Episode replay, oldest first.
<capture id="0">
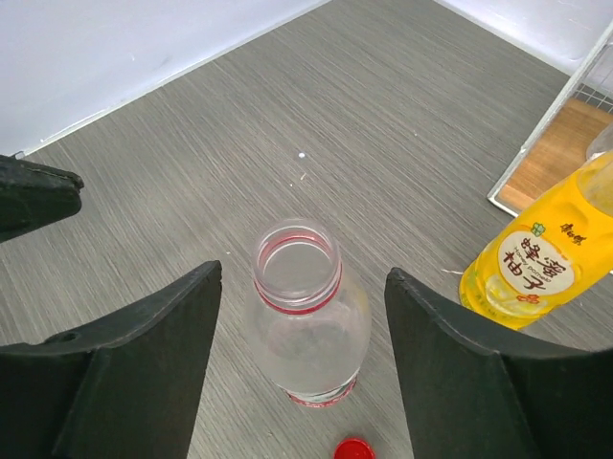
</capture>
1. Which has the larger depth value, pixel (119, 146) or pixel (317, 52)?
Pixel (317, 52).
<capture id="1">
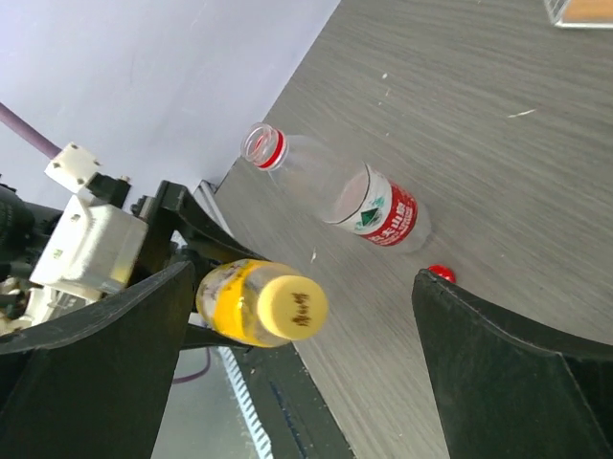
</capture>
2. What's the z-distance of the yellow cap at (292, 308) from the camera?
17.3 centimetres.
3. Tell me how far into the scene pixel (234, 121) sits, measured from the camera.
76.1 centimetres.
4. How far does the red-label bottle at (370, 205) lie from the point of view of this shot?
31.9 centimetres.
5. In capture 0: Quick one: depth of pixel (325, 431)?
29.2 centimetres.
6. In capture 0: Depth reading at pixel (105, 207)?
40.5 centimetres.
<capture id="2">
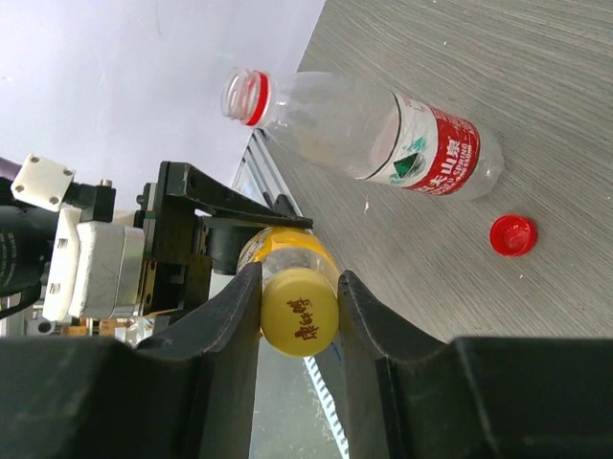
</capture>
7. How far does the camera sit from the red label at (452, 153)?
26.1 centimetres.
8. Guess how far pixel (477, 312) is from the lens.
31.0 centimetres.
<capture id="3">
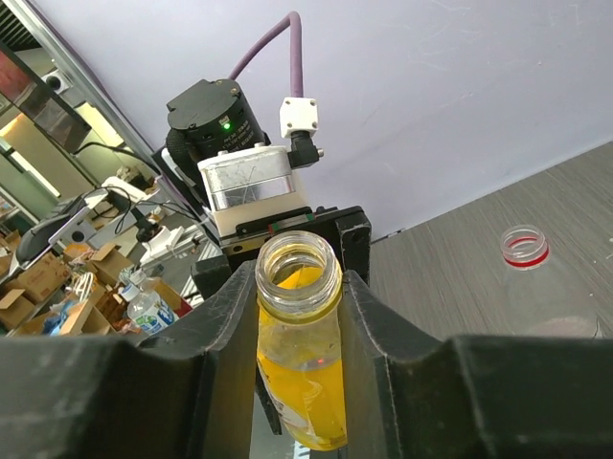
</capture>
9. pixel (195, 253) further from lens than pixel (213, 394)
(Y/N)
Y.
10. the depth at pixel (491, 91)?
66.6 centimetres.
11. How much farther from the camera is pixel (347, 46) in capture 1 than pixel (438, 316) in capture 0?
50.5 centimetres.
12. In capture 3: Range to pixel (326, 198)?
81.0 centimetres.
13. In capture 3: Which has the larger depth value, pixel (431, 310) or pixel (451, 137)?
Pixel (451, 137).
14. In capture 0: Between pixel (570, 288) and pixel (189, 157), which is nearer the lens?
Pixel (570, 288).
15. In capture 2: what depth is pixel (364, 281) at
43.4 centimetres.
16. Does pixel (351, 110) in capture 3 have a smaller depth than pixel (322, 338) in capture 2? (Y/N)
N.
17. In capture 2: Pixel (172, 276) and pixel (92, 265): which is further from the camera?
Pixel (172, 276).
